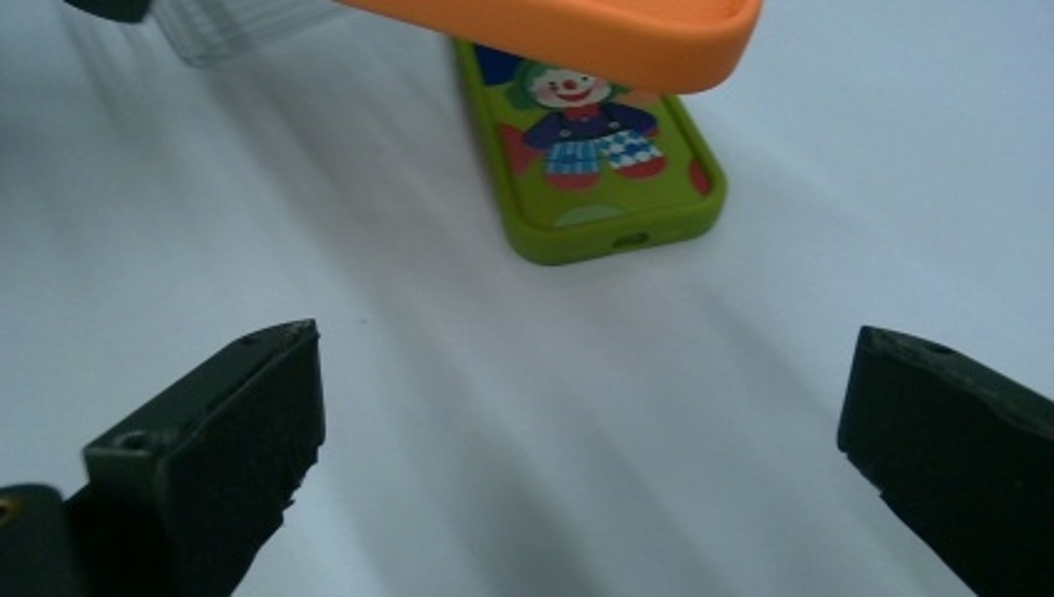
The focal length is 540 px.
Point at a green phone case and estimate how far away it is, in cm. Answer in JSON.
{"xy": [610, 177], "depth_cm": 18.0}
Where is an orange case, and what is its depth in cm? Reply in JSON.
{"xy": [664, 46], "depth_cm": 8.1}
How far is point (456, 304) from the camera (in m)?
0.169
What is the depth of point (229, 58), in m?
0.234
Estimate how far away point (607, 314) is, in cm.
16.6
